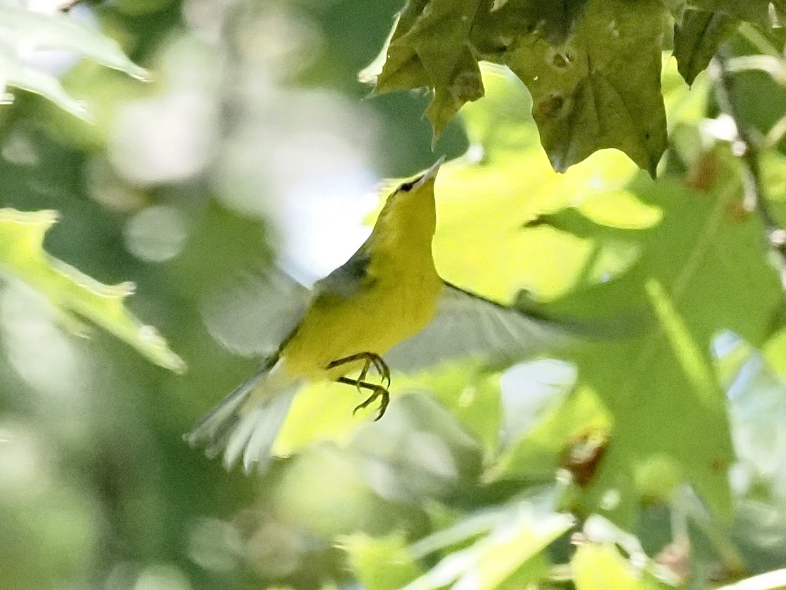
Looking through the camera, the surface at <627, 372> is about 0.456 m away.
Relative to the camera, the bird near <366, 330> sits at a depth of 0.421 m.
Comparing how far the surface at <313, 394> and the surface at <756, 394> are from the camera, the nearer is the surface at <313, 394>.
